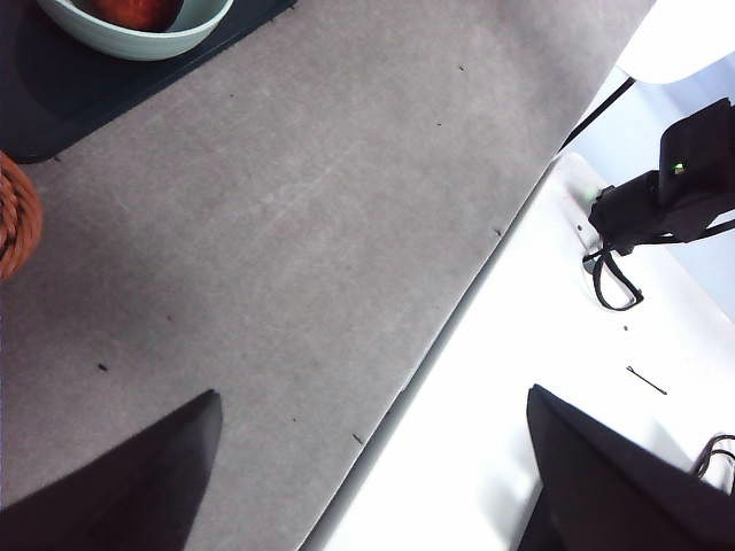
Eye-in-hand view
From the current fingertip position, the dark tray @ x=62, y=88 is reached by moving 7.3in to the left, 2.6in up and 8.7in forward.
